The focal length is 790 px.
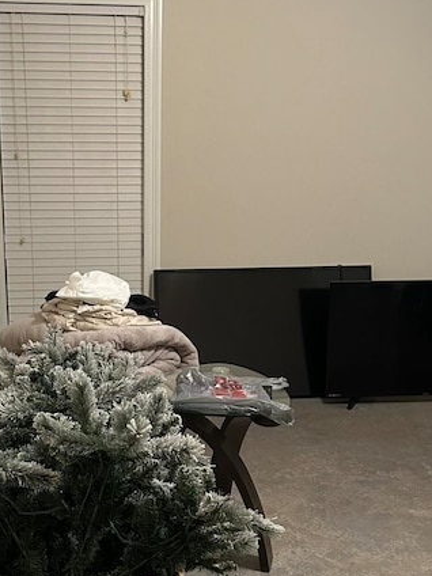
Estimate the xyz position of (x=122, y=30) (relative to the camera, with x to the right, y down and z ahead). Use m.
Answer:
(-0.50, -1.37, 4.30)

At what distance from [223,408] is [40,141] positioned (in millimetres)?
2225

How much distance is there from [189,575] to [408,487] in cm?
123

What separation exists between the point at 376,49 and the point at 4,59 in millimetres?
2048

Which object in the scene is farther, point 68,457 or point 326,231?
point 326,231

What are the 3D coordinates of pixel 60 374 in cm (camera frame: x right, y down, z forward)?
(-39, 21, 194)

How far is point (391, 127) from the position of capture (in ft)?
15.3

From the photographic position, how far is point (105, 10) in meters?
4.25

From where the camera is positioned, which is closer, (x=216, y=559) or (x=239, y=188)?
(x=216, y=559)

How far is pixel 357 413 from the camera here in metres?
4.42

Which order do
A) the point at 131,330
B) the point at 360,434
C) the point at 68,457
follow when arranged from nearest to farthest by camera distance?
the point at 68,457 → the point at 131,330 → the point at 360,434

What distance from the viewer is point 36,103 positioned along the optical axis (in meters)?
4.30

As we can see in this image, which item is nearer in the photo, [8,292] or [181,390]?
[181,390]

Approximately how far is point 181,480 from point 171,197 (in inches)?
115

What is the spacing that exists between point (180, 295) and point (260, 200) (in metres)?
0.72

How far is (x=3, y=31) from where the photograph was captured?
13.8 ft

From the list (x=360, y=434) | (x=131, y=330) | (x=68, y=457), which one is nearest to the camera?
(x=68, y=457)

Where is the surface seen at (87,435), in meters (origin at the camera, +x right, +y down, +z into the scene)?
(-0.27, 0.31, 1.63)

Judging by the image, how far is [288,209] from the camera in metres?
4.63

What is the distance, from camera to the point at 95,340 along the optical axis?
9.05ft

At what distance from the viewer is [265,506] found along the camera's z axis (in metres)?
3.33

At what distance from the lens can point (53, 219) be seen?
14.5ft

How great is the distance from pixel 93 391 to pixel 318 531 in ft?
5.77
